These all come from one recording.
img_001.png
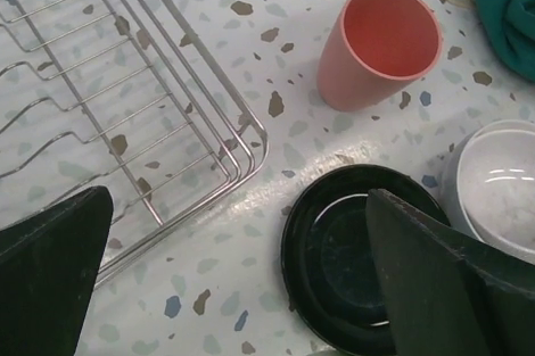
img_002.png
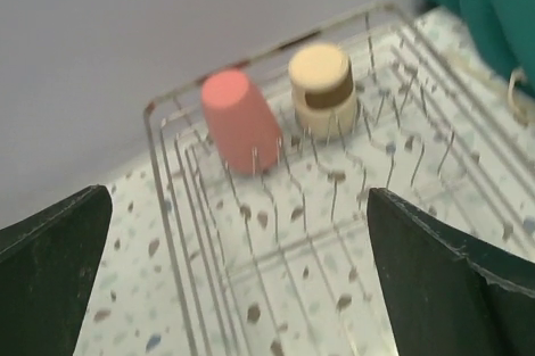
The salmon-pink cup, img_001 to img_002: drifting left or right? left
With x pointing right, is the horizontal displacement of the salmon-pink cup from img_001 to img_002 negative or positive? negative
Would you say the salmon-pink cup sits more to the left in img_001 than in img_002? no
